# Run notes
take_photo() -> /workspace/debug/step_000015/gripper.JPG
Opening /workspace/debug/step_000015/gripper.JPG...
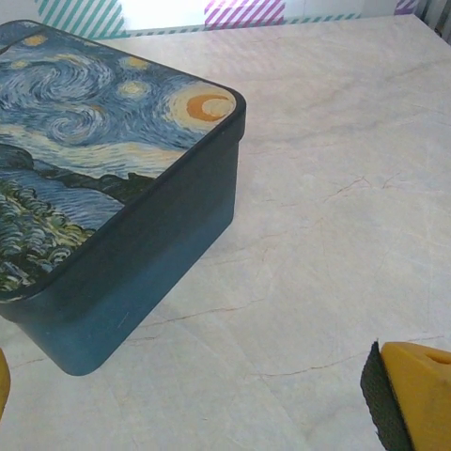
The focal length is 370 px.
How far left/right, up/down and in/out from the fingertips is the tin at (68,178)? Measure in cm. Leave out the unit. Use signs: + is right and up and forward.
[-4.4, 2.9, 5.9]

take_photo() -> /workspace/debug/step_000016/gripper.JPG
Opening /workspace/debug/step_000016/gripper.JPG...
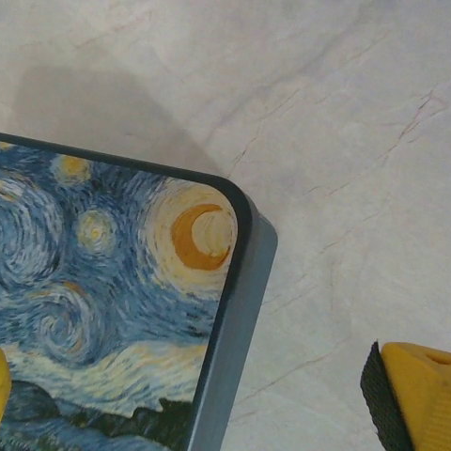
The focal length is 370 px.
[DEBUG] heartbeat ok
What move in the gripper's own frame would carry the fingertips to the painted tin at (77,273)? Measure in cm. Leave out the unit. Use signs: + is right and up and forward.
[-3.8, 0.3, 3.7]

